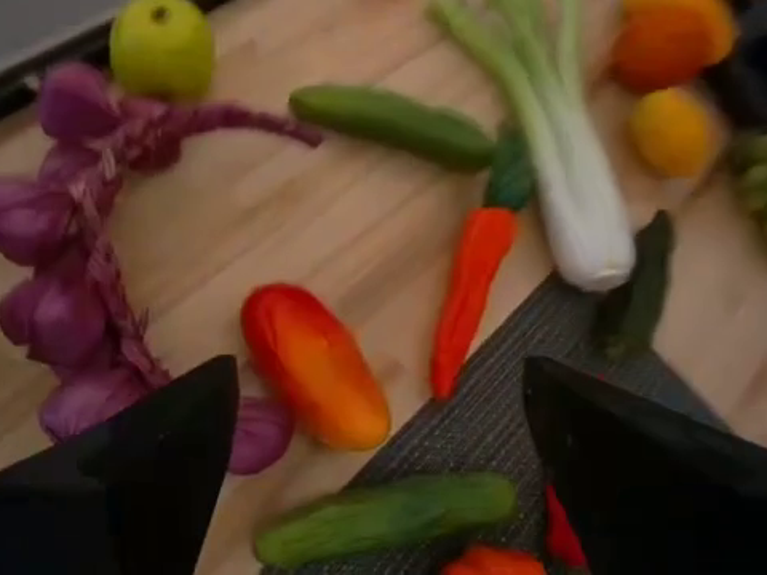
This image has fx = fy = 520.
What lateral offset do the fingertips have to make up to be aligned with the red-yellow pepper at 310,366? Tell me briefly.
Answer: 3 cm to the left.
What is the remaining forward travel for the fingers to reach the red-yellow pepper at 310,366? Tell me briefly.
Answer: About 16 cm.
